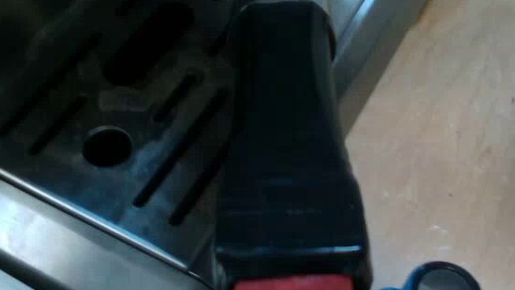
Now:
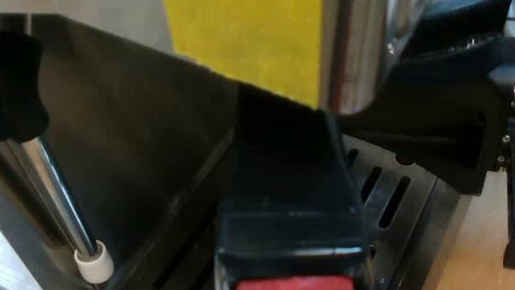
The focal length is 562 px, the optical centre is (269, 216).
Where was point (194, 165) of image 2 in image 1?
[60, 2]
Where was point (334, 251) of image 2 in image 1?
moved
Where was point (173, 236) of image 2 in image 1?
[28, 82]
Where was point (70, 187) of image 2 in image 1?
out of view
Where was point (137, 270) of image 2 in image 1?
out of view
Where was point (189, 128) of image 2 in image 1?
out of view
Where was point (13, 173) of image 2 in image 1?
out of view
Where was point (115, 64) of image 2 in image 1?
out of view
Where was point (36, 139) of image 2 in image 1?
out of view
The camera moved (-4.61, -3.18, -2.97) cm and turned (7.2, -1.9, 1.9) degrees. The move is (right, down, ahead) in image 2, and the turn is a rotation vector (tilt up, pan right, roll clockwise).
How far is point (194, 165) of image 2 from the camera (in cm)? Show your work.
Match in image 1: (60, 2)
Lens distortion: small
Without the rotation = (60, 2) rotated by (-7.2, 1.9, -1.9) degrees = (83, 88)
Parallax in x = 83 − 194 = -111 px
Pixels from centre = 83 − 269 = -186 px
Depth = (focal length × move right − pixels from centre × move ahead) ÷ parallax = (562 × (-4.61) − (-186) × (-2.97)) ÷ (-111) = (-2590.82 − 552.42) ÷ (-111) = -3143.24 ÷ (-111) = 28.3 cm
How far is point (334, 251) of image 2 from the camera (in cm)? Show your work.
Match in image 1: it moved, so can't triangulate
Depth by eye ≈ 9.0 cm
